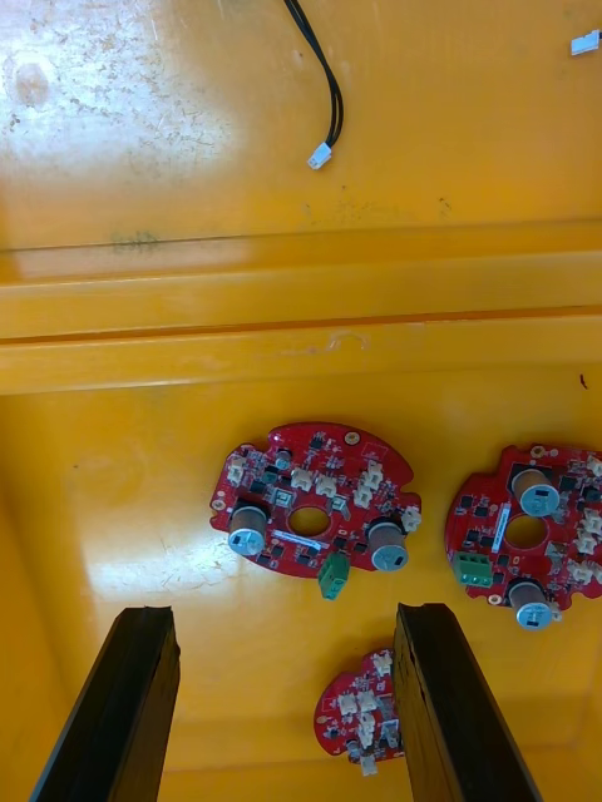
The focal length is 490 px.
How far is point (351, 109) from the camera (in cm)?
17.9
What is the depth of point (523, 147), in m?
0.18
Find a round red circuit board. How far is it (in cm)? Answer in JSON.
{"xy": [356, 480], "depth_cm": 21.6}
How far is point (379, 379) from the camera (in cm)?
21.4
